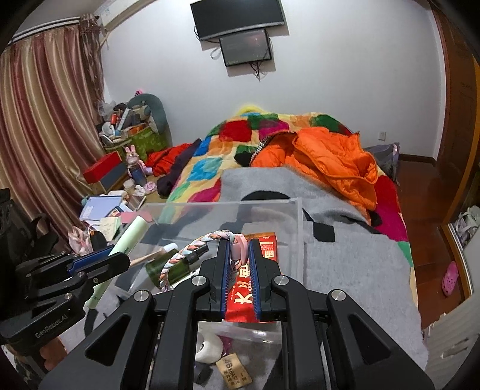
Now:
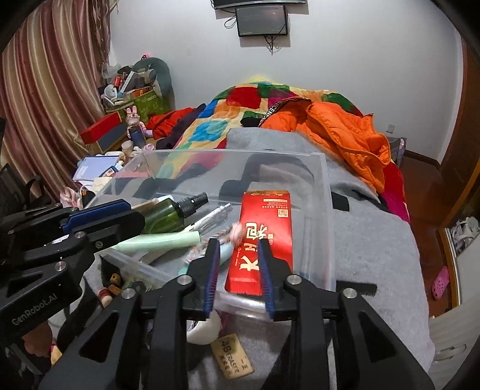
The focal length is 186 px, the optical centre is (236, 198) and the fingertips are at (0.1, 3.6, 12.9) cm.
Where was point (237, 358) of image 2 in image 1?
[237, 372]
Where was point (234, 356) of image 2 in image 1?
[235, 370]
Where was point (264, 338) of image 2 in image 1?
[259, 356]
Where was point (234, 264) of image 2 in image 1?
[230, 299]
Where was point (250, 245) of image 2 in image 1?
[243, 283]
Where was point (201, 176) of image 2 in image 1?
[200, 220]
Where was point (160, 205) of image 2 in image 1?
[167, 255]
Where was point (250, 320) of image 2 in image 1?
[247, 342]
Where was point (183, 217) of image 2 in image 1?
[188, 264]
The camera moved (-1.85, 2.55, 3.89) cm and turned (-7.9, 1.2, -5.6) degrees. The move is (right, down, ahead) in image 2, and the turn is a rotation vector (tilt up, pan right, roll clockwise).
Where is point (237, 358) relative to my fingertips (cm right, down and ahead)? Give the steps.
In image 1: (237, 372)
Lens distortion: too large to triangulate
Depth by eye ≈ 10.8 cm
Right of the camera ≈ 0.1 cm
Down from the camera ≈ 12.9 cm
From the fingertips = (right, down, depth) - fingertips = (0.1, 12.9, 10.8) - (0.1, 3.6, 12.9) = (0.0, 9.3, -2.1) cm
If I closed now, would that point be between the fingertips? no
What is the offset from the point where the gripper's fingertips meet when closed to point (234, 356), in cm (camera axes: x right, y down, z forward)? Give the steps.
In image 1: (235, 370)
Lens distortion: too large to triangulate
Depth by eye ≈ 10.9 cm
Right of the camera ≈ -0.1 cm
Down from the camera ≈ 12.6 cm
From the fingertips = (right, down, depth) - fingertips = (-0.1, 12.6, 10.9) - (0.1, 3.6, 12.9) = (-0.2, 9.0, -2.0) cm
If I closed now, would that point be between the fingertips? no
